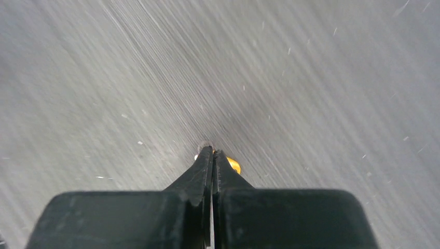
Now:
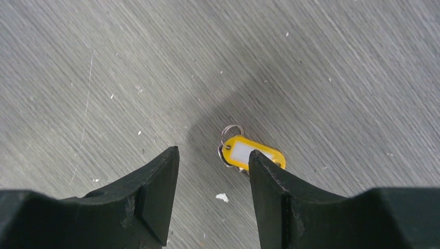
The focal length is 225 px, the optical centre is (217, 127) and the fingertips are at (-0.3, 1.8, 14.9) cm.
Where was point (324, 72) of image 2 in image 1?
[266, 113]
